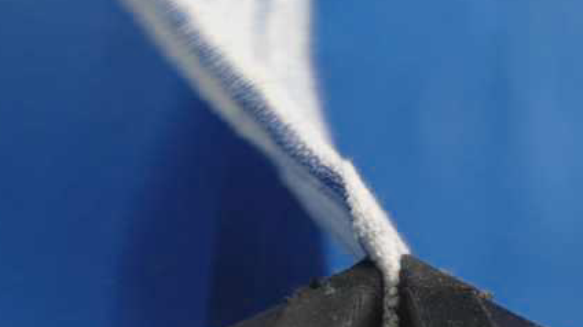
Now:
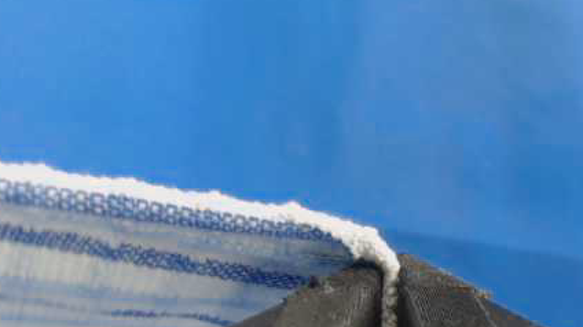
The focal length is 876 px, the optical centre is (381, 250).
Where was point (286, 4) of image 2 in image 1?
out of view
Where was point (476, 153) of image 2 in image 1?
out of view
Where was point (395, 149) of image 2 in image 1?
out of view
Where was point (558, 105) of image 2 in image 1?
out of view
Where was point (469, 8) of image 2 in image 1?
out of view
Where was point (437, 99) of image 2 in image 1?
out of view
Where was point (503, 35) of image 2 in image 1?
out of view
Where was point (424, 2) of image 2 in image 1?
out of view
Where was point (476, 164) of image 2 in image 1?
out of view
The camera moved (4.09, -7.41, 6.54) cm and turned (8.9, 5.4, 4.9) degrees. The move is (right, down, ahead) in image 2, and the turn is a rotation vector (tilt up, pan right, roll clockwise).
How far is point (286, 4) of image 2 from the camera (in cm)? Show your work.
Same point in image 1: out of view, so can't triangulate
Depth ≈ 36.6 cm
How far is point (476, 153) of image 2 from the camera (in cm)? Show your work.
Same point in image 1: out of view, so can't triangulate
Depth ≈ 37.6 cm
